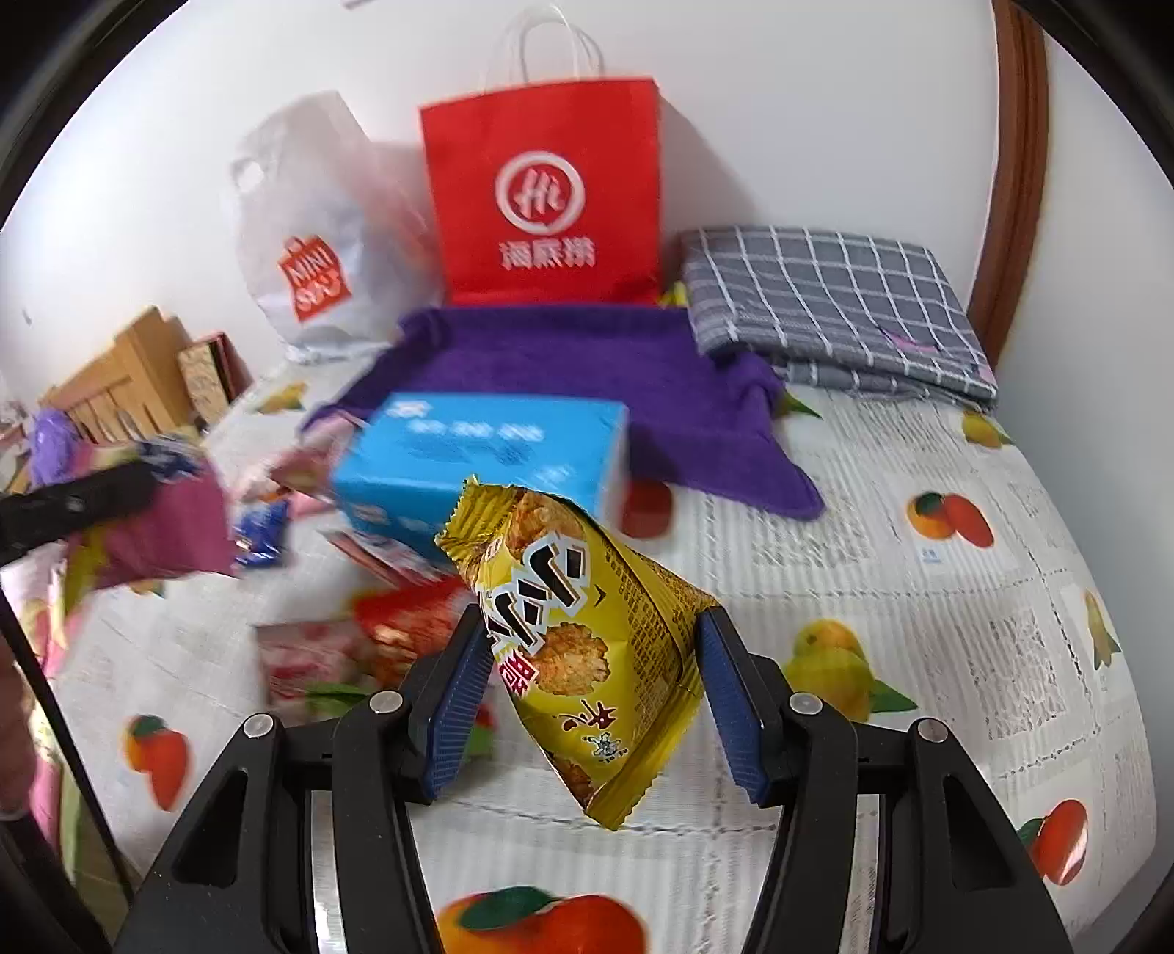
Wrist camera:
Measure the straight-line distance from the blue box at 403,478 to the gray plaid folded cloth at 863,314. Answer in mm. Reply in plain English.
Somewhere around 441 mm.
